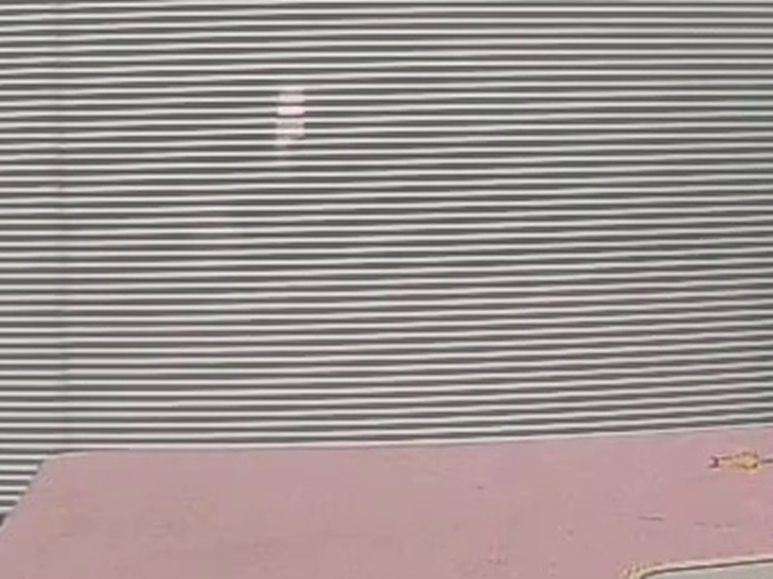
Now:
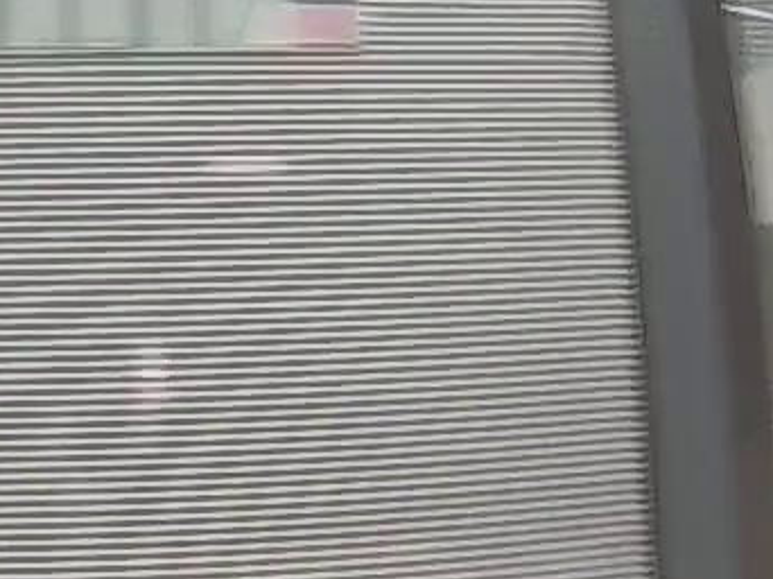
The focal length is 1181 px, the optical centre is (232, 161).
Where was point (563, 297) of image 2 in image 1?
[714, 39]
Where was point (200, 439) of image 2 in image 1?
[339, 175]
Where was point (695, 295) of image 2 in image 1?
out of view
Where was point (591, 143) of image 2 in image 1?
out of view
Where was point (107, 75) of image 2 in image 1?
out of view
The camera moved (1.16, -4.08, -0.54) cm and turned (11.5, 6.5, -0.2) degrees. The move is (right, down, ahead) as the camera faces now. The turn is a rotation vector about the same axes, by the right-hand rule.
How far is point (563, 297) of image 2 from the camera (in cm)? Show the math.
In image 1: (714, 39)
Lens distortion: too large to triangulate
Estimated depth ≈ 123.2 cm
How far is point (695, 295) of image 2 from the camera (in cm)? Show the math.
In image 1: out of view, so can't triangulate
Estimated depth ≈ 112.8 cm
